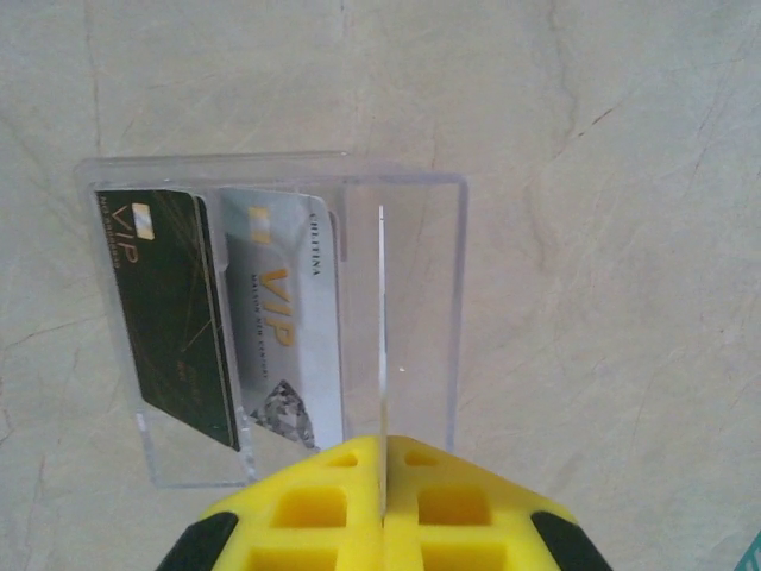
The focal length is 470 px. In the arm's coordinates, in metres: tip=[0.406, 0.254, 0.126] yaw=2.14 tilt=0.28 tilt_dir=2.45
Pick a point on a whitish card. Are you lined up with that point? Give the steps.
Whitish card: pixel (285, 339)
Going straight down, the gripper lands at: (330, 333)
Offset right in the picture: about -0.013 m
Offset up in the picture: about -0.004 m
Picture right, in the arm's axes = (cos(yaw), sin(yaw)) = (cos(2.14), sin(2.14)) = (-0.539, 0.842)
Picture up, in the arm's axes = (-sin(yaw), cos(yaw)) = (-0.842, -0.539)
Move = offset right * picture right + offset up * picture up = -0.013 * (-0.539, 0.842) + (-0.004) * (-0.842, -0.539) = (0.010, -0.009) m
New position = tip + move = (0.406, 0.254) + (0.010, -0.009) = (0.416, 0.245) m
Length of the move = sqrt(0.010^2 + (-0.009)^2) = 0.013 m
Lined up (within 0.02 m)? 0.013 < 0.02, so yes
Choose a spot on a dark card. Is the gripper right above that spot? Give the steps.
Dark card: pixel (174, 321)
Going straight down, the gripper lands at: (330, 333)
Offset right in the picture: about -0.046 m
Offset up in the picture: about 0.006 m
Picture right, in the arm's axes = (cos(yaw), sin(yaw)) = (cos(2.14), sin(2.14)) = (-0.539, 0.842)
Picture up, in the arm's axes = (-sin(yaw), cos(yaw)) = (-0.842, -0.539)
Move = offset right * picture right + offset up * picture up = -0.046 * (-0.539, 0.842) + 0.006 * (-0.842, -0.539) = (0.020, -0.042) m
New position = tip + move = (0.406, 0.254) + (0.020, -0.042) = (0.426, 0.212) m
Length of the move = sqrt(0.020^2 + (-0.042)^2) = 0.047 m
Lined up (within 0.02 m)? 0.047 >= 0.02, so no
